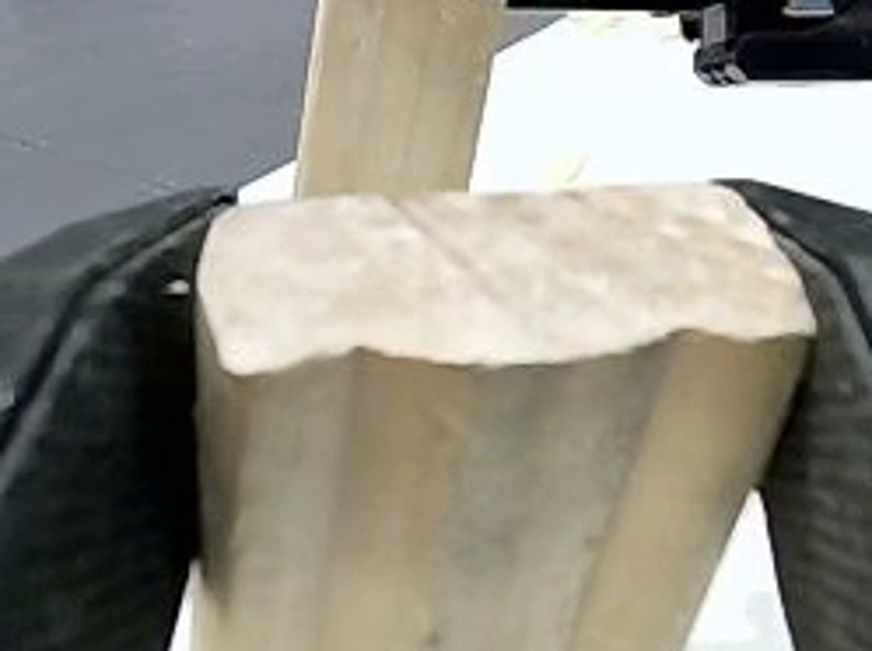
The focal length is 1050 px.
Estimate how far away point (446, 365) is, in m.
0.067
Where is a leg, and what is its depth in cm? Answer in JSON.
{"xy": [488, 421], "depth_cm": 6.9}
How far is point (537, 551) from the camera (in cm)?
7.6
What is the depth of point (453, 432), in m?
0.070
